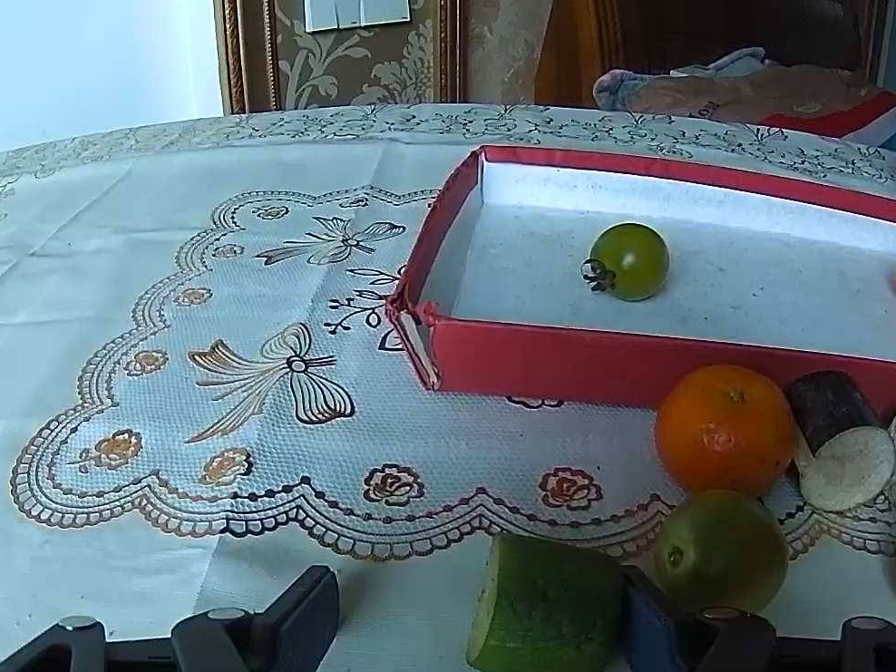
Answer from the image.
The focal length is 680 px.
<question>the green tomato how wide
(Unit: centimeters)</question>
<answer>3</answer>
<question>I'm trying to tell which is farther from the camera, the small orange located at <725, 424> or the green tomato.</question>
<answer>green tomato</answer>
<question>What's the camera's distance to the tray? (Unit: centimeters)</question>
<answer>32</answer>
